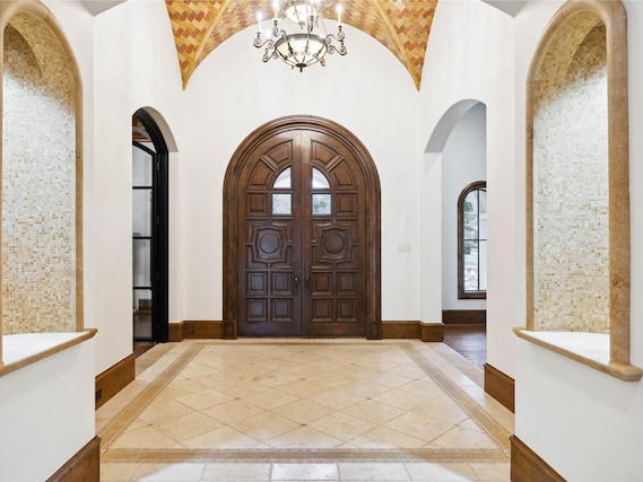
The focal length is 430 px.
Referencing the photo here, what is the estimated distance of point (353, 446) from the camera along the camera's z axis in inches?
105

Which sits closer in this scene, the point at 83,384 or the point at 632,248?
the point at 632,248

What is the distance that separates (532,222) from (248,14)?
4758 mm

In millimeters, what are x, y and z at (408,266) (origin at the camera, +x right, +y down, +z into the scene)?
(1163, 348, 5816)

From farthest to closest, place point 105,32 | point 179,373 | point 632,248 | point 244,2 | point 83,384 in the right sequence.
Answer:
point 244,2 → point 179,373 → point 105,32 → point 83,384 → point 632,248

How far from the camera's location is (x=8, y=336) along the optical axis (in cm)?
204

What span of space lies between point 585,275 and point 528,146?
0.72 metres

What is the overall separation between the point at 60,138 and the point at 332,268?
4.07m

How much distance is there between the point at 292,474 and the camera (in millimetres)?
2336

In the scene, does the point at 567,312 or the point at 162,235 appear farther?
the point at 162,235

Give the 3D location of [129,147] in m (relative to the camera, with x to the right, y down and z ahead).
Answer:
(-1.81, -0.89, 4.02)

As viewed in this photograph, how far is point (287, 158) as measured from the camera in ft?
19.0

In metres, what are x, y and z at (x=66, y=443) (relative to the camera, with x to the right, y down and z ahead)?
(-1.19, 0.95, 1.98)

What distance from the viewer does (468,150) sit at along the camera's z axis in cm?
697

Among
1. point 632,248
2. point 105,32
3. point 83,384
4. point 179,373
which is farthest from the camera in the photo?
point 179,373

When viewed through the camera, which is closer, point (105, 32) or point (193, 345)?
point (105, 32)

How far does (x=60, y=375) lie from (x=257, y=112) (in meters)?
4.48

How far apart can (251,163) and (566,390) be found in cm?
468

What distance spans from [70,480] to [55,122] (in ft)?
5.70

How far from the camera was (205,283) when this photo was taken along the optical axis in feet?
18.8

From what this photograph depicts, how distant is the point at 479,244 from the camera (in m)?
7.08

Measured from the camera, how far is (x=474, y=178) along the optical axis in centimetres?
697

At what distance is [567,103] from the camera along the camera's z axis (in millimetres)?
2223
